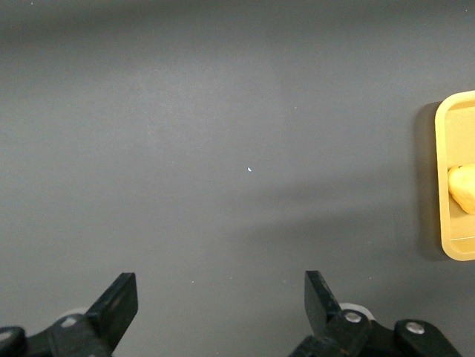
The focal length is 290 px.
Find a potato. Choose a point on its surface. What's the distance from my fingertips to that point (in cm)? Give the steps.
Where the fingertips would meet: at (221, 290), depth ≈ 16.4 cm
Potato: at (463, 187), depth ≈ 43.1 cm
Ahead = object depth − fingertip depth = 43.1 − 16.4 = 26.7 cm
Right of the fingertips ≈ 34.9 cm
Down from the fingertips ≈ -5.3 cm
Distance = √(ahead² + right² + down²) = √(26.7² + 34.9² + (-5.3)²) = 44.3 cm
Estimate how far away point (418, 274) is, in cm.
49.4
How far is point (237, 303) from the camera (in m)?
0.507
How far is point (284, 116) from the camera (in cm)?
45.6
